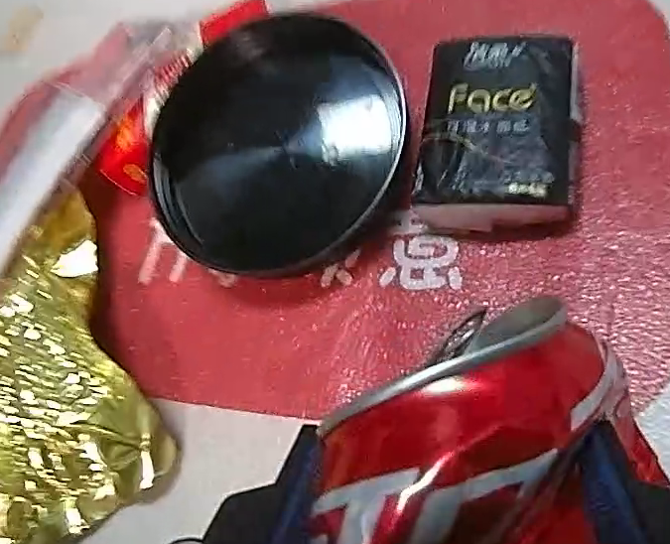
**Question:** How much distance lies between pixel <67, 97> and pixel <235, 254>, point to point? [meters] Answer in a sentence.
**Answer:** The distance separating pixel <67, 97> and pixel <235, 254> is roughly 0.163 m.

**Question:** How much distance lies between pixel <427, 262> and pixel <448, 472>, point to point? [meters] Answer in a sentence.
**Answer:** The distance separating pixel <427, 262> and pixel <448, 472> is roughly 0.106 m.

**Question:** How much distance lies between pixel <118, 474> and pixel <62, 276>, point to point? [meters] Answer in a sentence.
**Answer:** The distance separating pixel <118, 474> and pixel <62, 276> is roughly 0.082 m.

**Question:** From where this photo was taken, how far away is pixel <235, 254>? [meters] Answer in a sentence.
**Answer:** Measured from the camera, pixel <235, 254> is 0.197 m away.

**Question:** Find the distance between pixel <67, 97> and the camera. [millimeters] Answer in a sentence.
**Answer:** The distance from the camera to pixel <67, 97> is 286 mm.

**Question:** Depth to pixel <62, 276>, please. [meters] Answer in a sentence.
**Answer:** In camera coordinates, pixel <62, 276> has a depth of 0.232 m.

